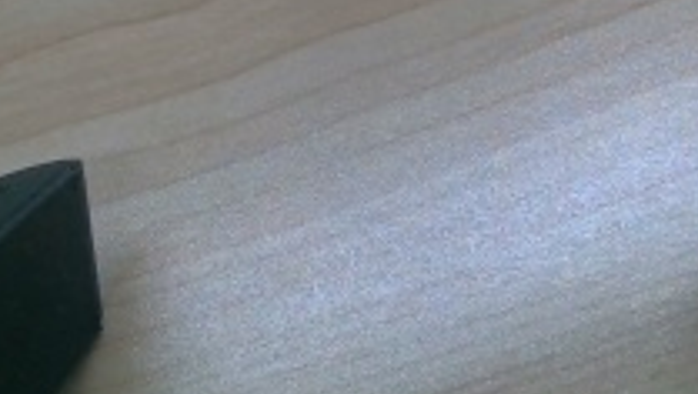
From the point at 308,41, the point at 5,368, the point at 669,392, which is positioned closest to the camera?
the point at 5,368

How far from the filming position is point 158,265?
10.4 cm

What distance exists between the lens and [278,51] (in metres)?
0.117

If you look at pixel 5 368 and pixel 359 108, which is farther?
pixel 359 108

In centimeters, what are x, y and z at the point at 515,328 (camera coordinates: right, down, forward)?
(2.3, 1.8, 9.9)

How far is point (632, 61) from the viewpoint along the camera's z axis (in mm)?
115

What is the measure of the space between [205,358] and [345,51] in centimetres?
5.2

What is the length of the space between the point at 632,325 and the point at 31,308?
7.5cm

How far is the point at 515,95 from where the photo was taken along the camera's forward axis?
0.113 m

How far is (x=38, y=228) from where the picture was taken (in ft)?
0.247

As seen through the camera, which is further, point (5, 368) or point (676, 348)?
point (676, 348)

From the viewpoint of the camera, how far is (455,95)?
11.3 centimetres

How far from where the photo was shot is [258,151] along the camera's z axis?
4.34 inches

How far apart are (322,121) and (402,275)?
27 millimetres

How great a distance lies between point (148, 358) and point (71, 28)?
0.057 meters

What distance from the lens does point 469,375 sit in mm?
97

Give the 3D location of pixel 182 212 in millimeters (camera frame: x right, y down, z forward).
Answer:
(-24, 2, 107)

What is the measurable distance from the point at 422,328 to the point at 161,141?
48 millimetres

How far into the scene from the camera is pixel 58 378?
8.1 cm

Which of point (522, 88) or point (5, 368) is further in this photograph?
point (522, 88)

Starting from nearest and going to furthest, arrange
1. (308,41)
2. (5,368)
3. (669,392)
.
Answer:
(5,368) → (669,392) → (308,41)

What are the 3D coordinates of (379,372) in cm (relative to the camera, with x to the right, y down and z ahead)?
(0.4, 2.3, 9.8)
